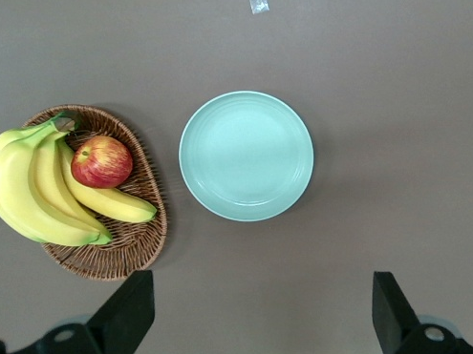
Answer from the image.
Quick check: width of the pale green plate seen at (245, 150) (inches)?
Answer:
7.8
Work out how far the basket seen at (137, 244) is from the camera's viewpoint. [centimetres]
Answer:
58.7
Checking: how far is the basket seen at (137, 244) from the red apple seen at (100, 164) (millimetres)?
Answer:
165
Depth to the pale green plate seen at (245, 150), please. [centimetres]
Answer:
56.4
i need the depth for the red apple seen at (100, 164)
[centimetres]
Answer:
49.1
